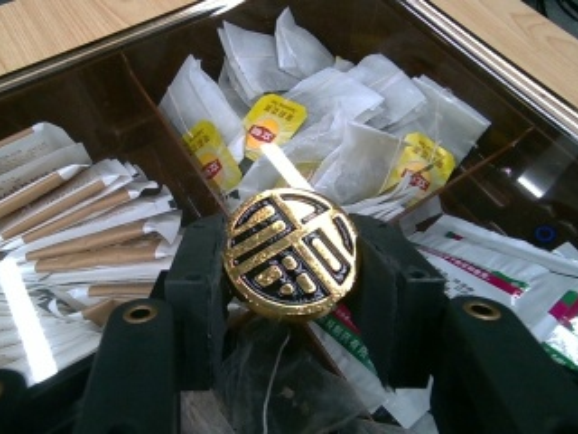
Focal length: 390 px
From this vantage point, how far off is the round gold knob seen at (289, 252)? The round gold knob seen at (289, 252) sits 3.5 in from the camera.
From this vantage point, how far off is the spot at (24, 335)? The spot at (24, 335) sits 4.5 in from the camera.
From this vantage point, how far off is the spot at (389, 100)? The spot at (389, 100) sits 7.2 in from the camera.
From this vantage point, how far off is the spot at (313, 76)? The spot at (313, 76) sits 7.5 in from the camera.
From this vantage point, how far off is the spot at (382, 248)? The spot at (382, 248) sits 3.3 in from the camera.
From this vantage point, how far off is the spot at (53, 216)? The spot at (53, 216) sits 5.8 in from the camera.
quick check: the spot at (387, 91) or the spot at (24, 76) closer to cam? Between the spot at (387, 91) and the spot at (24, 76), the one closer to the camera is the spot at (24, 76).
